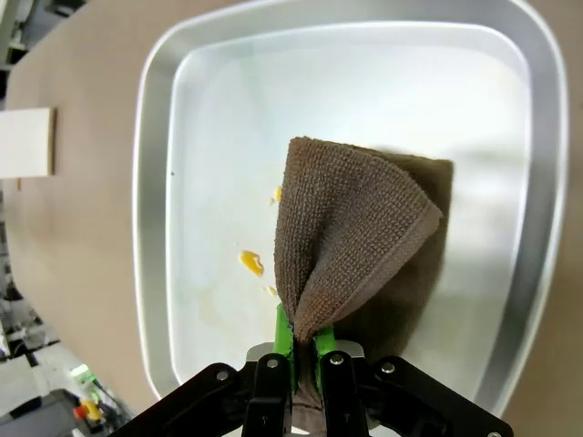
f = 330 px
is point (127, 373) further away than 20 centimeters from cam Yes
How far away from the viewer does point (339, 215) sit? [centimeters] 11.2 centimeters
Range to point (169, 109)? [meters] 0.256 meters
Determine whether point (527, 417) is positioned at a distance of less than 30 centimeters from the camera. Yes
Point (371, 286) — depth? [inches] 4.3 inches
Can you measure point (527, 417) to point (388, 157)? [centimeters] 19.1 centimeters
